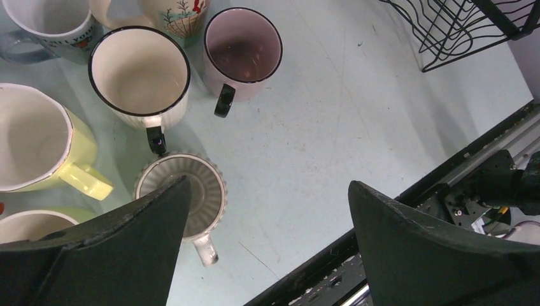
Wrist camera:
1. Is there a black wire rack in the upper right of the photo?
Yes, there is.
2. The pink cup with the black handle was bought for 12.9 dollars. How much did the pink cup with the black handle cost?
The pink cup with the black handle cost 12.9 dollars.
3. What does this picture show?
It shows a group of cups and a black wire rack on a pale surface, with two dark gripper fingers in the foreground.
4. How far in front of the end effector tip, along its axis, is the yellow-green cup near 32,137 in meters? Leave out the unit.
0.114
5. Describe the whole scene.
Several cups with handles are gathered on the left side of a pale grey surface, seen from above. A black wire rack is in the upper right corner, and the surface's edge runs diagonally at the lower right. Two dark gripper fingers reach in from the bottom of the picture.
